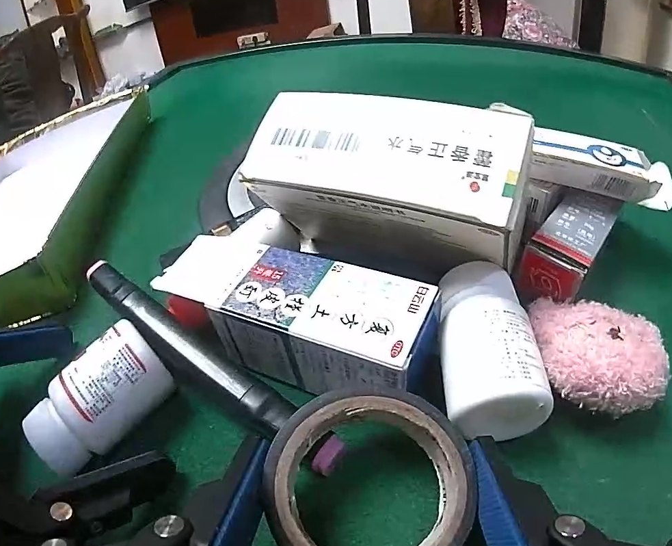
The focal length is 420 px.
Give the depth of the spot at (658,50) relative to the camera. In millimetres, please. The distance from the camera to the spot at (658,50) is 1273 mm.
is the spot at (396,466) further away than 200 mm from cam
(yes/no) no
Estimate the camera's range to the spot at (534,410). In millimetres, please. The depth of the spot at (534,410) is 119 mm.
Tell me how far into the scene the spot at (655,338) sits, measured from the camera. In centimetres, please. Along the camera's viewing axis, the spot at (655,338) is 12.4 cm out.
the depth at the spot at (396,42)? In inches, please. The spot at (396,42) appears at a camera distance of 22.1 in.
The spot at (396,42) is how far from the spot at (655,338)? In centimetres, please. The spot at (396,42) lies at a distance from the spot at (655,338) of about 57.3 cm.
